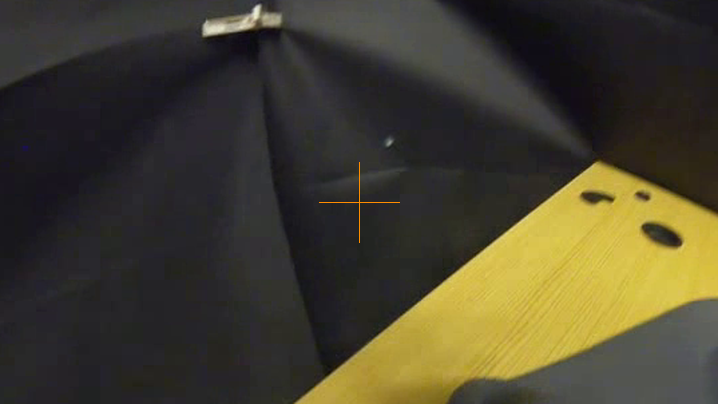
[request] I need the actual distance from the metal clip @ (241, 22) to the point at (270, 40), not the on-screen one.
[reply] About 0.054 metres, straight-line.
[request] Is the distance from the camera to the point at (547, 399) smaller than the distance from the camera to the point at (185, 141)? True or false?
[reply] True
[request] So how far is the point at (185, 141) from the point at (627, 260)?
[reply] 0.527 metres
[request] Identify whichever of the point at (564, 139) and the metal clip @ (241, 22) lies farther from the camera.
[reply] That would be the point at (564, 139).
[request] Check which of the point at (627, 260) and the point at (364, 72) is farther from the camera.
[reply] the point at (364, 72)
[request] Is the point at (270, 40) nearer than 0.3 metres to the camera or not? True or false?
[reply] False
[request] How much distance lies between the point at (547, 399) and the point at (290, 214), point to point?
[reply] approx 0.455 metres
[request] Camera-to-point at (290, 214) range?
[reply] It's 0.607 metres away.
